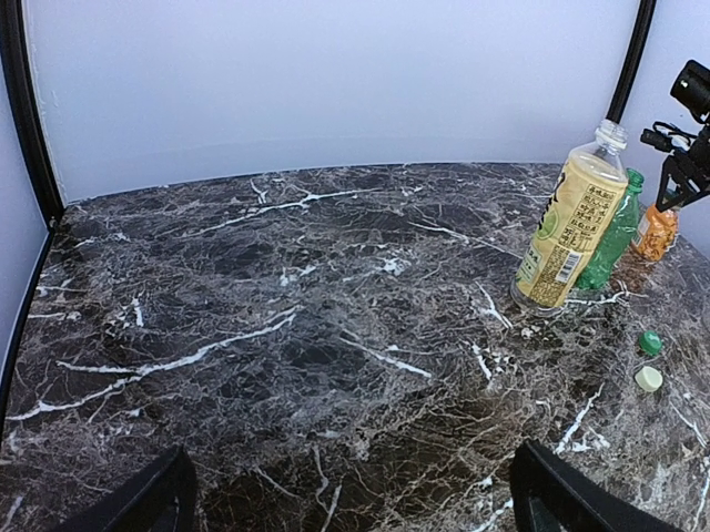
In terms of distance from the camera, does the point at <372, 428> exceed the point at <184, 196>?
No.
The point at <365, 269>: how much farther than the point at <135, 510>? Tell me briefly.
Just about 34.2 cm.
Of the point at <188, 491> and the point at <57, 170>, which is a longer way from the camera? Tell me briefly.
Probably the point at <57, 170>.
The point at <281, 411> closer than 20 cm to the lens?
No.
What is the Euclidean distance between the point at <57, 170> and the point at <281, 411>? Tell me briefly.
Looks like 49.4 cm.
